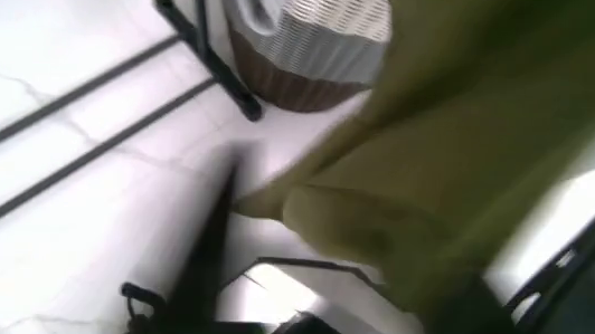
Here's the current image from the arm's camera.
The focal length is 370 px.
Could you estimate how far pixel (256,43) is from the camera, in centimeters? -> 66.0 centimeters
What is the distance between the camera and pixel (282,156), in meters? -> 0.831 meters
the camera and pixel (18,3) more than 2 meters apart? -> nope
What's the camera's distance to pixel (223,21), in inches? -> 34.1 inches
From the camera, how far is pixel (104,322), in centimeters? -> 66.7 centimeters
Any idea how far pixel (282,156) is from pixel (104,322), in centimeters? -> 48.3 centimeters
